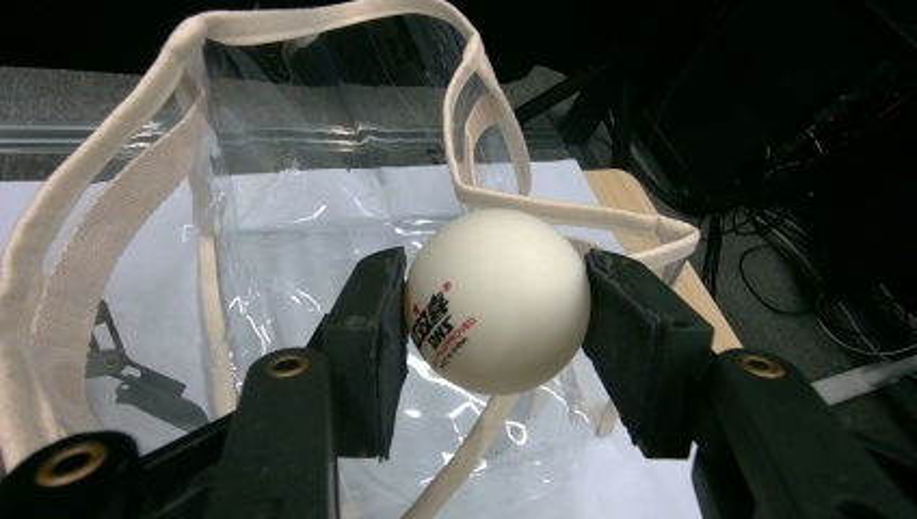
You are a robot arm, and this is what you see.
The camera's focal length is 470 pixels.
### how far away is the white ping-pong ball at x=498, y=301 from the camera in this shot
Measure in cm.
8.2 centimetres

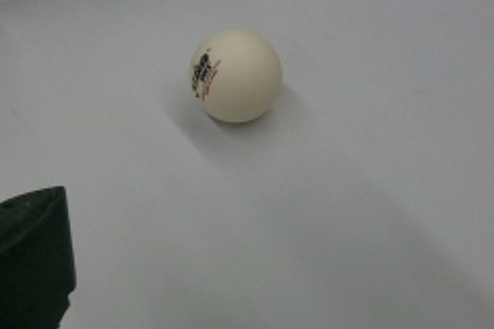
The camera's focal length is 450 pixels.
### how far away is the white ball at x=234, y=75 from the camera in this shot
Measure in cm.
17.6 centimetres

